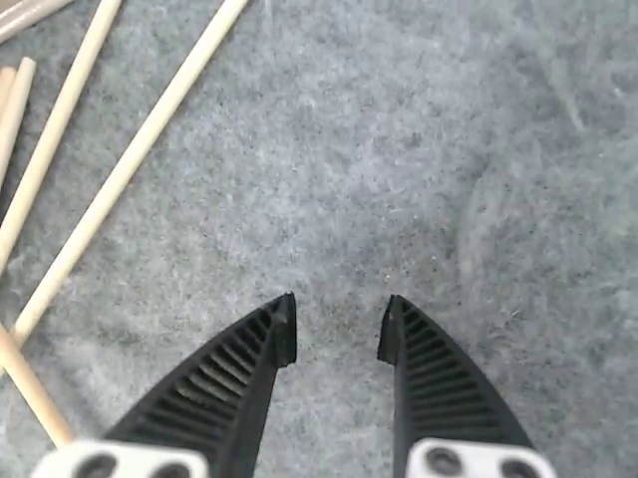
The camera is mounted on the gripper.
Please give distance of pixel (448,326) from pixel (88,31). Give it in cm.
Around 15.5cm.
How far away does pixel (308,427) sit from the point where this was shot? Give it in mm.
Around 135mm.
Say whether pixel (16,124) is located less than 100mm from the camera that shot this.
No.
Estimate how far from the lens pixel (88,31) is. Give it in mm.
Around 156mm.
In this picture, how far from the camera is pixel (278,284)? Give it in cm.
Around 14.1cm.
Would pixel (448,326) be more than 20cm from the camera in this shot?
No.
